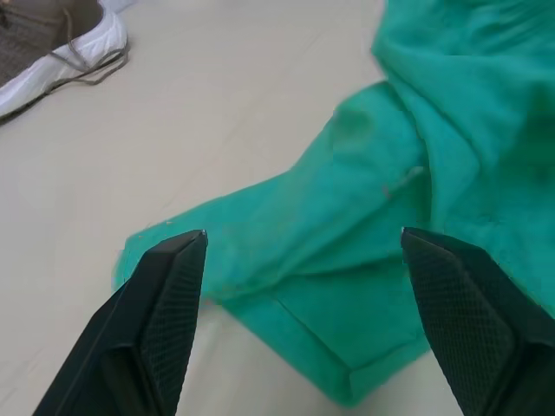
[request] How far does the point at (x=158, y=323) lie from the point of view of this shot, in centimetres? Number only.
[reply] 6.5
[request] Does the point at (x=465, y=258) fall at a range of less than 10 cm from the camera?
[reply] Yes
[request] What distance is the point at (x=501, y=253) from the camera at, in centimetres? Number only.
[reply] 15.5
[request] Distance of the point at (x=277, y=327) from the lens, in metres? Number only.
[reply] 0.174
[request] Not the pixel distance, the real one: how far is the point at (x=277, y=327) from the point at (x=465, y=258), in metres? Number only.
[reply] 0.120
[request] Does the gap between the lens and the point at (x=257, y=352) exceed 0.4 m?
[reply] No
